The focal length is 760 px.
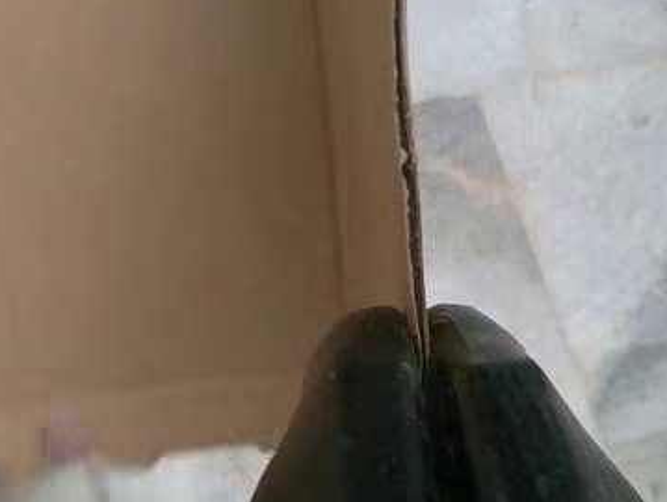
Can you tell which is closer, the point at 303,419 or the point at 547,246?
the point at 303,419

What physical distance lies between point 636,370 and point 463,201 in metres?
0.211

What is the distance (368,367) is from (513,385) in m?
0.014

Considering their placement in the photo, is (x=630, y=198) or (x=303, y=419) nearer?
(x=303, y=419)

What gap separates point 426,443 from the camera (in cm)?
6.6

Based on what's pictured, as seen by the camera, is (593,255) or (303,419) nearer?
(303,419)

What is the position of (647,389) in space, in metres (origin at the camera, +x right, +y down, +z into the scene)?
(0.259, 0.114, 0.611)

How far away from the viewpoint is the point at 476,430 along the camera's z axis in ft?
0.219

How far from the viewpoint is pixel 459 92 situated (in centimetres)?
71.5

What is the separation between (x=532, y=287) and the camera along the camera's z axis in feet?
2.166

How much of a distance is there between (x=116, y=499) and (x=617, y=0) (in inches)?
28.25

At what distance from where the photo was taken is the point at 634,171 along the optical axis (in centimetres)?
65.8

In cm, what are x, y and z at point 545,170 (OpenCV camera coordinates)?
(19.1, -7.3, 67.9)

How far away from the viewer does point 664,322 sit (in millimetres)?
617

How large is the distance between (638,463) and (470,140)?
0.319m

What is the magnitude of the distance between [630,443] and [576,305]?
0.122 metres

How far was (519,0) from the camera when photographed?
708mm

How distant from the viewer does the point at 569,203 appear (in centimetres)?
66.8

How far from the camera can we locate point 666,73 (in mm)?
662

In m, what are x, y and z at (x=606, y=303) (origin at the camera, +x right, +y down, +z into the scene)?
(0.233, 0.045, 0.636)

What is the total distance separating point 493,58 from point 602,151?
0.442 ft
